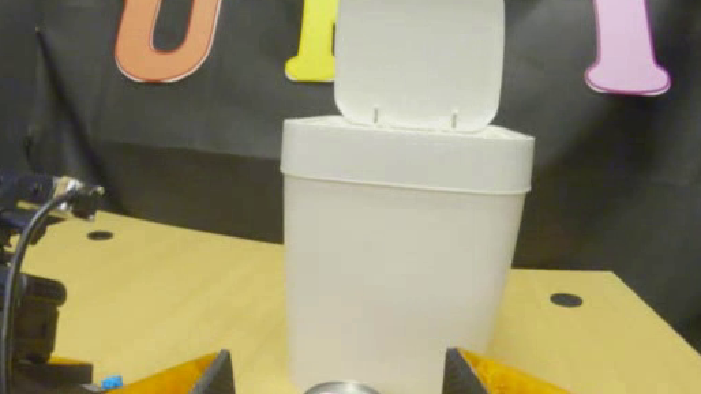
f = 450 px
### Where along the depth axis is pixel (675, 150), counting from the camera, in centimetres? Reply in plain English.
The estimated depth of pixel (675, 150) from the camera is 64.0 cm.

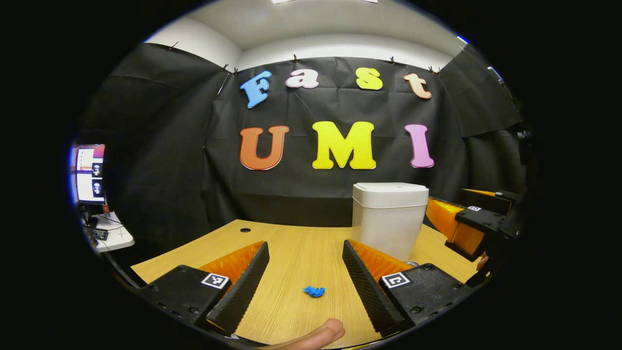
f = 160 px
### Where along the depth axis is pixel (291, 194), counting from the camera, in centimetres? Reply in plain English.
The estimated depth of pixel (291, 194) from the camera is 78.2 cm.

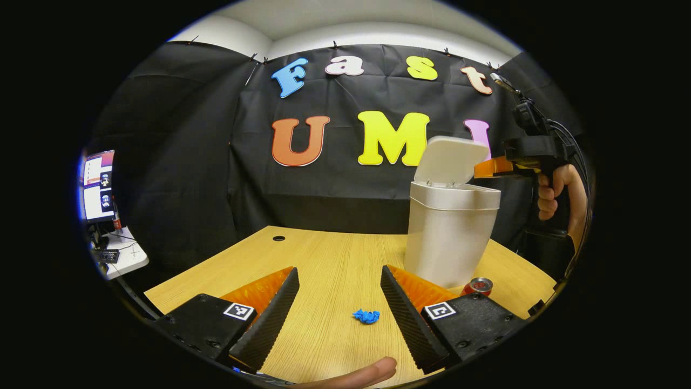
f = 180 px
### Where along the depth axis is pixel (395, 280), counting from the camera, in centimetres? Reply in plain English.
The estimated depth of pixel (395, 280) from the camera is 11.5 cm.

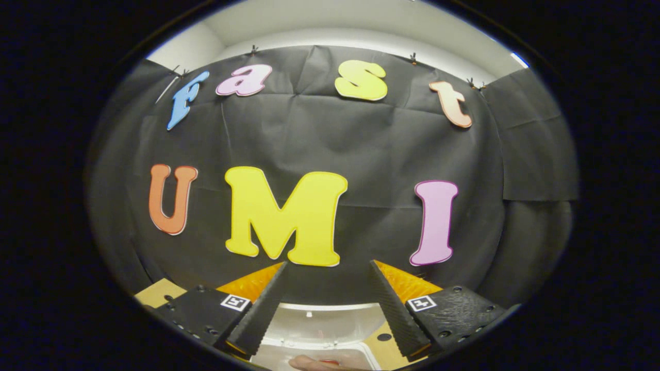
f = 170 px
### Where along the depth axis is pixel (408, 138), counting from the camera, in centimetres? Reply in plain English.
The estimated depth of pixel (408, 138) from the camera is 45.4 cm.

